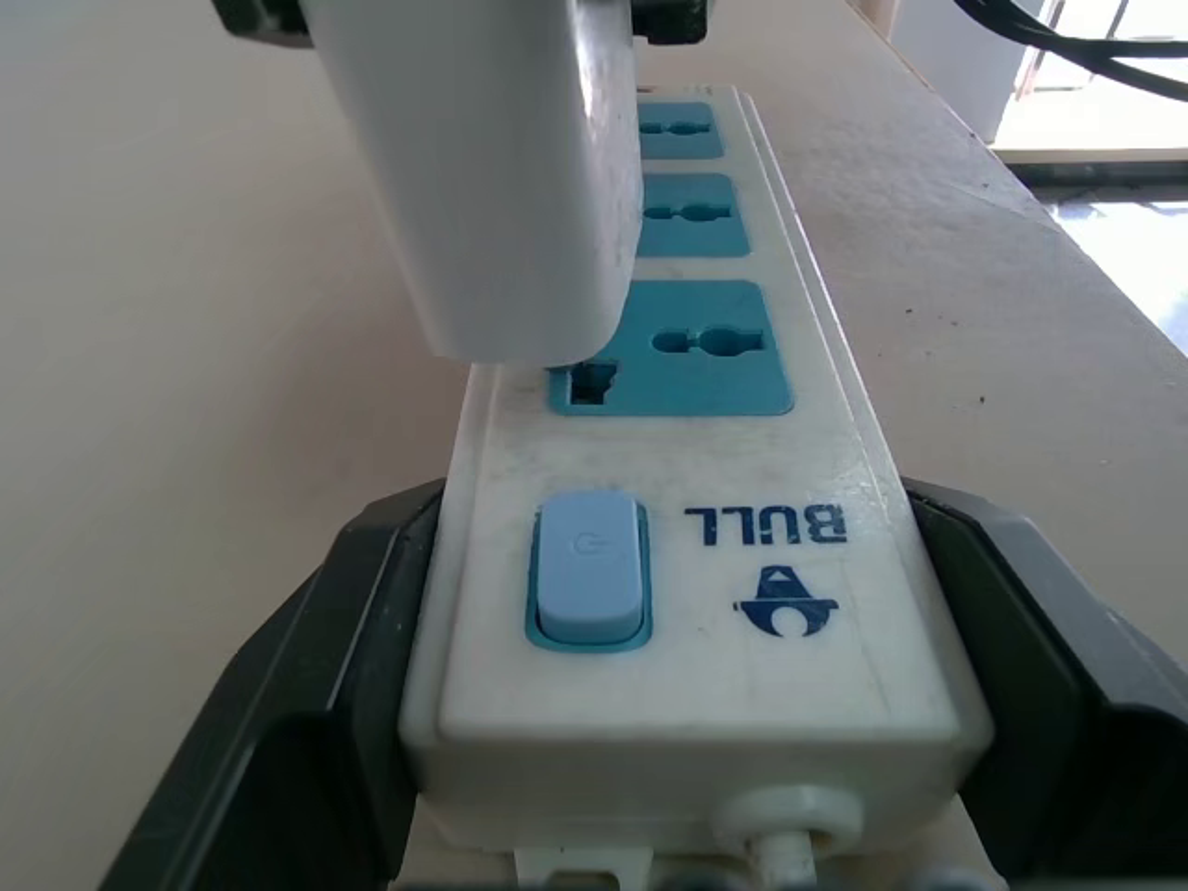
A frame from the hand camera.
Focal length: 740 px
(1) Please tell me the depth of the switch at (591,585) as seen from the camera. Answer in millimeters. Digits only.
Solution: 76
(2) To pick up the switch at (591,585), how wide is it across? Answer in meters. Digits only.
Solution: 0.011
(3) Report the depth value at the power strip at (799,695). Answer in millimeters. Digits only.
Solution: 70
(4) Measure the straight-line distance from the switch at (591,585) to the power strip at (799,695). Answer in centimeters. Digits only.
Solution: 2.3
